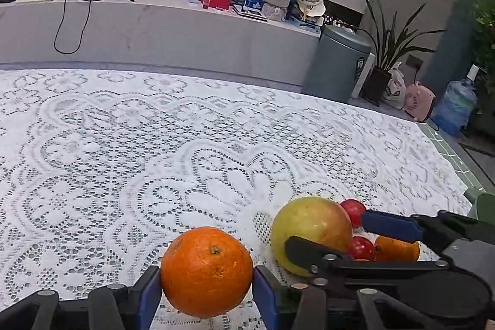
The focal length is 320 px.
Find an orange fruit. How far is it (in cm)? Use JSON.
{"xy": [207, 267], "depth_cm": 13.8}
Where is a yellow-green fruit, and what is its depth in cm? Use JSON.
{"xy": [311, 217], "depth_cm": 21.8}
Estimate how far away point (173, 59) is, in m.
1.423
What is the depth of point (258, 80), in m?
1.560
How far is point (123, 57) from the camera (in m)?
1.369
